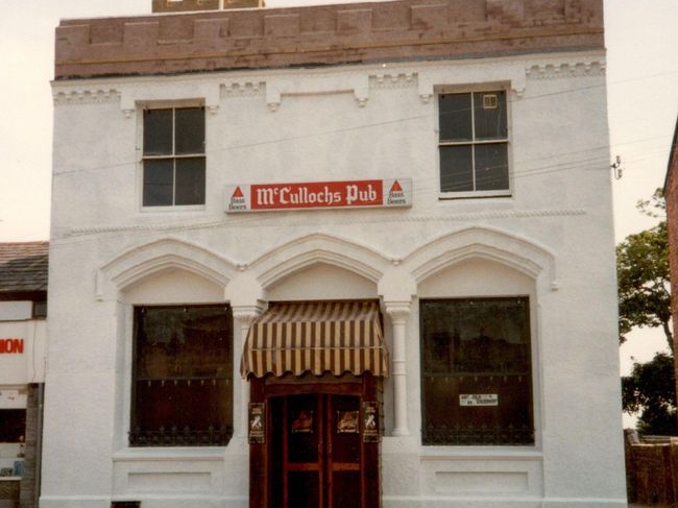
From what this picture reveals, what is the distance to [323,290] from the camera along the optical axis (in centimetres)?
1474

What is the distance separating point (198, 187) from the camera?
1532 cm

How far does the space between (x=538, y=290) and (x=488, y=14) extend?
4.42 meters

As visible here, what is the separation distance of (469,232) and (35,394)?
743cm

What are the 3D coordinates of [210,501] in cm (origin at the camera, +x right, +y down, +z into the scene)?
(-197, 379, 1418)

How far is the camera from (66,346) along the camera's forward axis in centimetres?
1496

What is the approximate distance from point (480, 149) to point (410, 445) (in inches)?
187

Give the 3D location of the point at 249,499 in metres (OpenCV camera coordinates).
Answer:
(-1.30, 3.57, 13.50)

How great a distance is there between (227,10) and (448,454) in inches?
312

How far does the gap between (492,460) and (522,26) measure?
669cm

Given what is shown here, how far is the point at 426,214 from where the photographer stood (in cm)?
1442

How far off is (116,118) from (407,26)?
4980 mm

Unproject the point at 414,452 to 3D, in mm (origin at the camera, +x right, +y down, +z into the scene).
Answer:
(1132, 2965, 13860)

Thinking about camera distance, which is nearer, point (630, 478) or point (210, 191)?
point (210, 191)

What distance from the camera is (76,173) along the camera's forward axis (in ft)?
50.3

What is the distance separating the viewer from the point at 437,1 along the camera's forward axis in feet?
48.9

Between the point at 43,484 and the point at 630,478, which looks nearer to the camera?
the point at 43,484

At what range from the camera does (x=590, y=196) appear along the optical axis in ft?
46.3

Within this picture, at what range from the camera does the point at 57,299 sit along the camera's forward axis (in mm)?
15081

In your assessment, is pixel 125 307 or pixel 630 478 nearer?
pixel 125 307

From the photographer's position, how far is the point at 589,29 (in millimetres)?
14421
